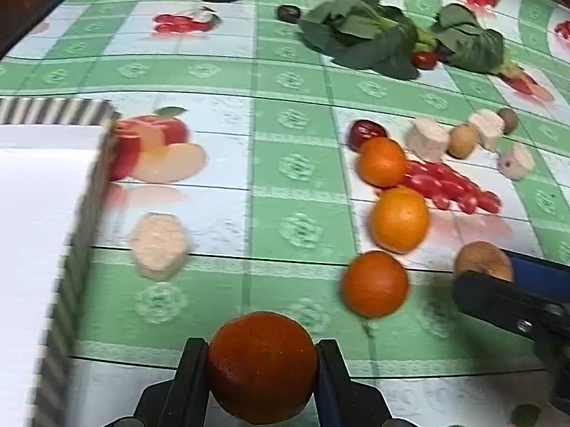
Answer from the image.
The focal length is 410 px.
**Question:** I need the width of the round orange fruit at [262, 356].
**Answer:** 3.0cm

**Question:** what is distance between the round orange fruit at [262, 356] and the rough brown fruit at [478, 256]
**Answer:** 11.7cm

